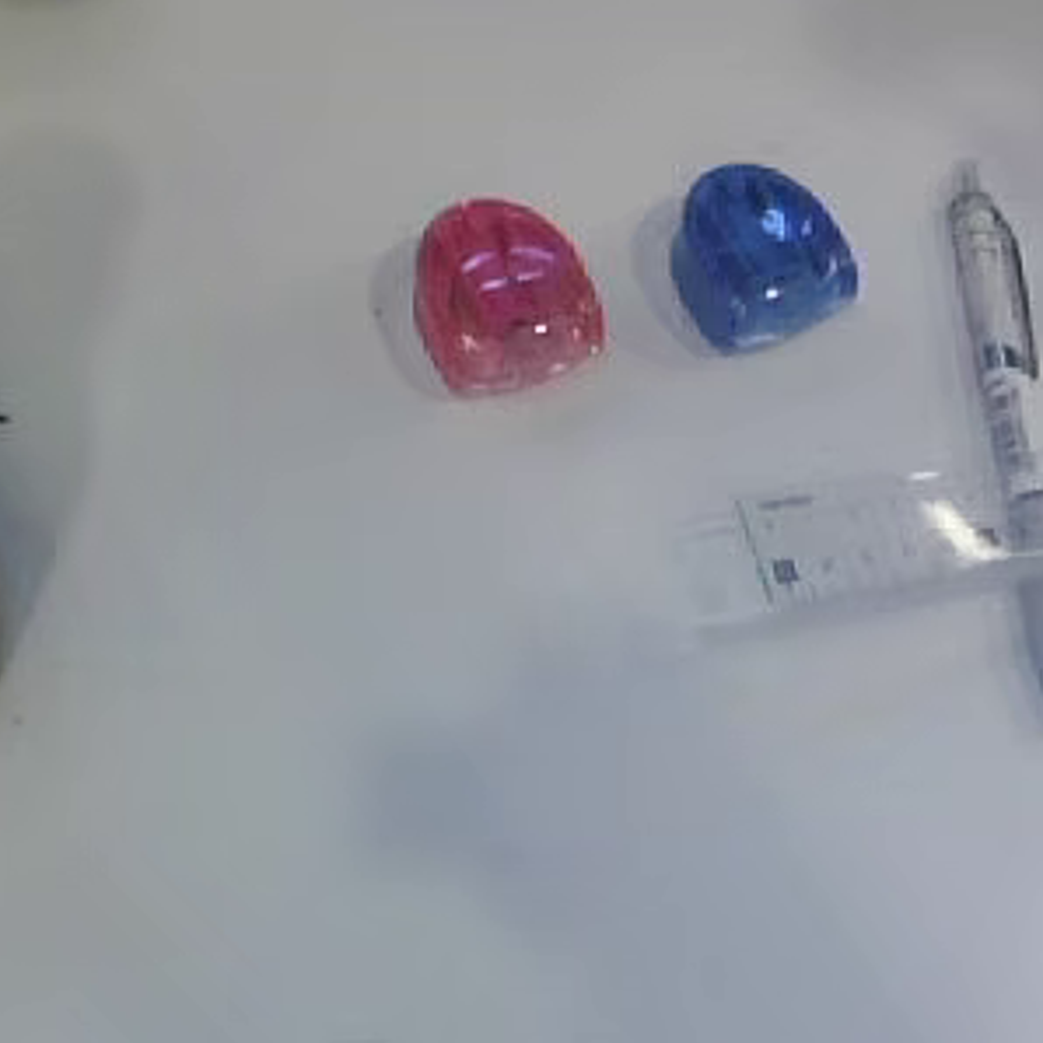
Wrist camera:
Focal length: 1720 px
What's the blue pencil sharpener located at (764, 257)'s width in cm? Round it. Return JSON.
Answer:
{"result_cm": 4}
